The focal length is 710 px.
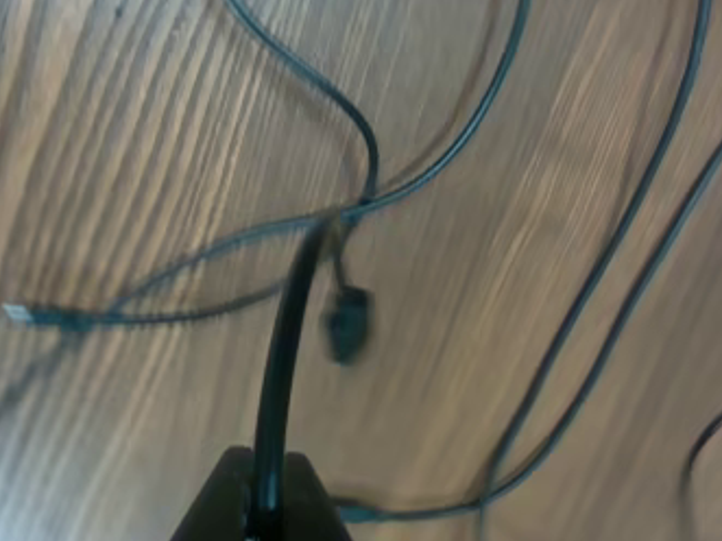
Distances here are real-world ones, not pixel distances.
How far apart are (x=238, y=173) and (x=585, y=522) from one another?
0.285 meters

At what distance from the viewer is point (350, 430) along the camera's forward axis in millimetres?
323

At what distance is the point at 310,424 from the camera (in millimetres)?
313

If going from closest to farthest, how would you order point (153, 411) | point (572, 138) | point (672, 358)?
point (153, 411), point (572, 138), point (672, 358)

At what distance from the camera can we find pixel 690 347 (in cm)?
38.4

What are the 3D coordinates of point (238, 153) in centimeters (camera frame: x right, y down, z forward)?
(-4.5, -4.3, 25.3)

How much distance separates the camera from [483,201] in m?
0.301

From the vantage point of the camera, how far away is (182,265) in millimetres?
262

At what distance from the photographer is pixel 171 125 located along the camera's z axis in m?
0.240

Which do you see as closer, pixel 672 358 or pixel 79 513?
pixel 79 513

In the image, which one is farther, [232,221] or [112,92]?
[232,221]

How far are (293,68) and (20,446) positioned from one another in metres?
0.179

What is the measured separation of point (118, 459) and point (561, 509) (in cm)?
24.0

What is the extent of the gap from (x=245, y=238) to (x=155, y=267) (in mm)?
35

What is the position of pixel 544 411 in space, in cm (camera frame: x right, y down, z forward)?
(8.8, 6.8, 36.4)

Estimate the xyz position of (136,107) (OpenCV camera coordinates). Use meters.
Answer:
(-0.077, -0.056, 0.233)

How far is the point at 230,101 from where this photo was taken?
0.802ft

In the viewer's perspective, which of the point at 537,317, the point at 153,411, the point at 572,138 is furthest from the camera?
the point at 537,317

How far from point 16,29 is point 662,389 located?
13.65 inches

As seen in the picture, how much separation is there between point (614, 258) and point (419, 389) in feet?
0.353

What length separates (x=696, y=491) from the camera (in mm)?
436

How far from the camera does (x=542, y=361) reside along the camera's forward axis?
0.350m
